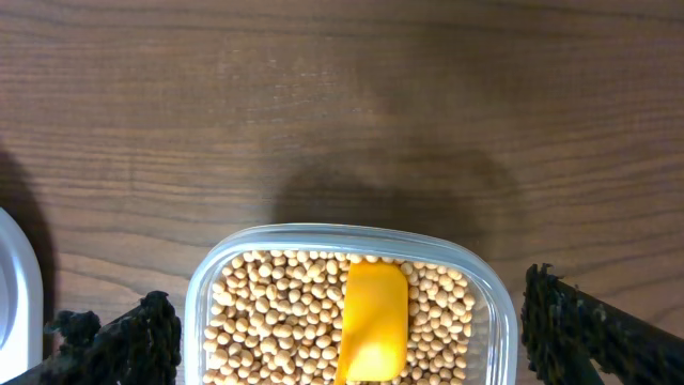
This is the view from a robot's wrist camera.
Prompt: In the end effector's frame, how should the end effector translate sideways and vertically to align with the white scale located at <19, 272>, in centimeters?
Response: left 22.6 centimeters / down 8.2 centimeters

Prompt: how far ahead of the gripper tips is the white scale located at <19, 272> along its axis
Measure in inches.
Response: 4.9 inches

